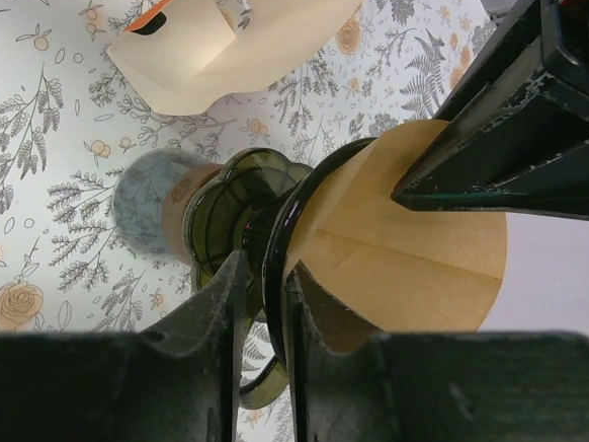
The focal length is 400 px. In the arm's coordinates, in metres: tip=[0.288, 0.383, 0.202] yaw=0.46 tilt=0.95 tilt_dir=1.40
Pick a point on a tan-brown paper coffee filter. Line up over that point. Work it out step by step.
Tan-brown paper coffee filter: pixel (413, 271)
Where the gripper would land: (102, 206)
Gap right in the picture ≈ 0.069 m
Gap up in the picture ≈ -0.013 m
Picture right, in the arm's axes = (cos(yaw), sin(yaw)) = (cos(0.46), sin(0.46)) = (0.896, 0.444)
Picture up, in the arm's axes = (-sin(yaw), cos(yaw)) = (-0.444, 0.896)
Move = gap right × picture right + gap up × picture up = 0.069 × (0.896, 0.444) + (-0.013) × (-0.444, 0.896) = (0.068, 0.019) m
Goal = tip + move = (0.288, 0.383) + (0.068, 0.019) = (0.356, 0.402) m
Length of the move = √(0.068² + 0.019²) = 0.071 m
Lined up before moving (within 0.02 m)? 0.071 ≥ 0.02, so no
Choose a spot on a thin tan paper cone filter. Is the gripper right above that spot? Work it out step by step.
Thin tan paper cone filter: pixel (301, 5)
Where the gripper would land: (102, 206)
Gap right in the picture ≈ 0.125 m
Gap up in the picture ≈ 0.144 m
Picture right, in the arm's axes = (cos(yaw), sin(yaw)) = (cos(0.46), sin(0.46)) = (0.896, 0.444)
Picture up, in the arm's axes = (-sin(yaw), cos(yaw)) = (-0.444, 0.896)
Move = gap right × picture right + gap up × picture up = 0.125 × (0.896, 0.444) + 0.144 × (-0.444, 0.896) = (0.048, 0.185) m
Goal = tip + move = (0.288, 0.383) + (0.048, 0.185) = (0.336, 0.568) m
Length of the move = √(0.048² + 0.185²) = 0.191 m
Lined up (within 0.02 m)? 0.191 ≥ 0.02, so no
